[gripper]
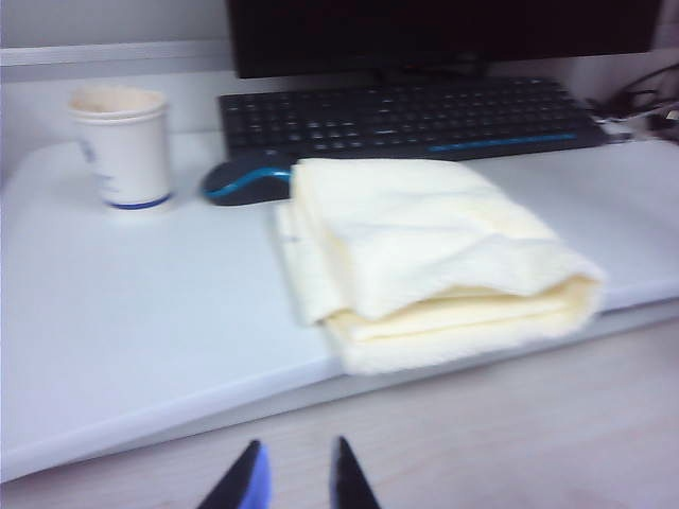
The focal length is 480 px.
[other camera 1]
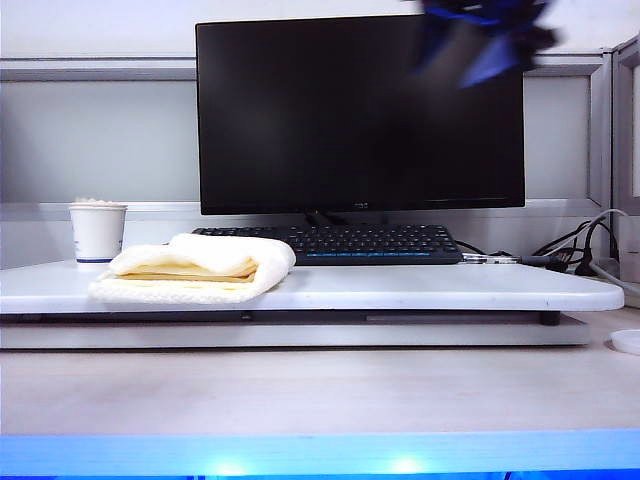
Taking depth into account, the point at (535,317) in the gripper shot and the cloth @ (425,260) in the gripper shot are 7.8 cm apart.
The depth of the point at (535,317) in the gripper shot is 30.5 cm.
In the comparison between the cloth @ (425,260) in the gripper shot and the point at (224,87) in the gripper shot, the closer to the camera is the cloth @ (425,260) in the gripper shot.
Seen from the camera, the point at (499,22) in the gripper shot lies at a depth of 57.3 cm.
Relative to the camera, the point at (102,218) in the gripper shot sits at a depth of 41.1 cm.
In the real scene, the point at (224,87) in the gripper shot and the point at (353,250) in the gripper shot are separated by 40.7 cm, point to point.
